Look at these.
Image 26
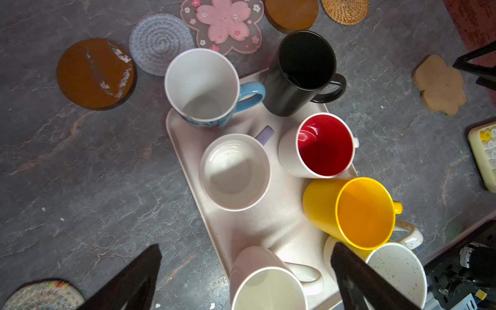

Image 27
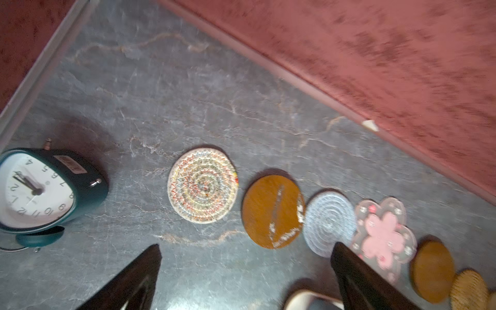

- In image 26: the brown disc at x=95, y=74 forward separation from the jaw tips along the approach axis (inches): 9.2
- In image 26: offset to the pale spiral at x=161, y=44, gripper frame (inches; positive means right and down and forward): (-5.7, -4.3, +11.1)
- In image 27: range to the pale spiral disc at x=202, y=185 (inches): 10.6
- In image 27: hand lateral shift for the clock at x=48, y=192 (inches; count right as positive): -8.2
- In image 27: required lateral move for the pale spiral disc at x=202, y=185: left
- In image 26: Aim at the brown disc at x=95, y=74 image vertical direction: up
